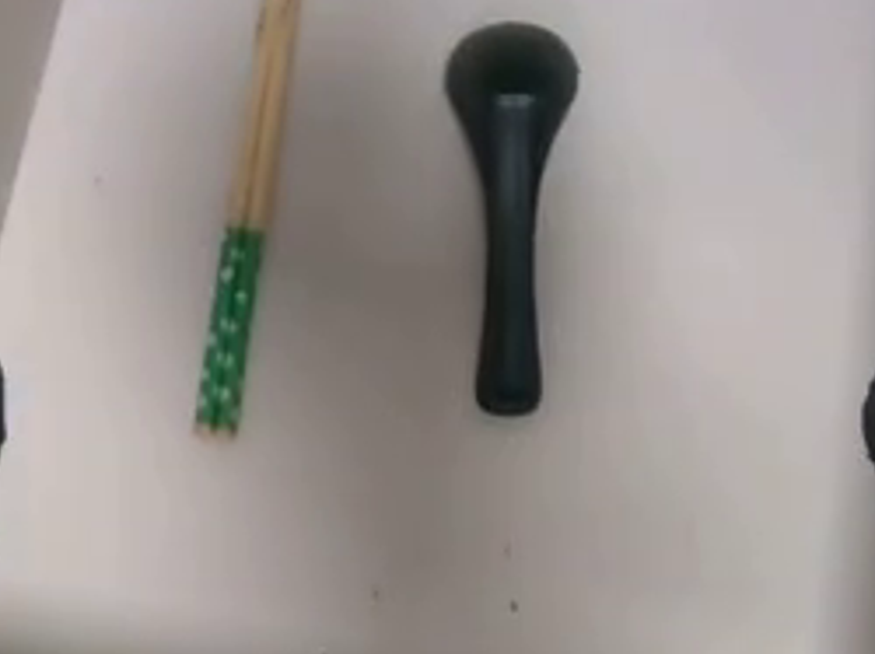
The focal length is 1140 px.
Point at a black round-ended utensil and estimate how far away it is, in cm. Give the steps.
Location: (516, 75)
Edge pixels: (511, 22), (511, 414)
Size in the image = 414 - 22 = 392 px
Actual size ≈ 13.2 cm
Distance = focal length · actual size / size in the image = 1140 · 13.2 / 392 = 38.4 cm
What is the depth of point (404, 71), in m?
0.40
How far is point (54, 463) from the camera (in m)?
0.38
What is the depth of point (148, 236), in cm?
39.4
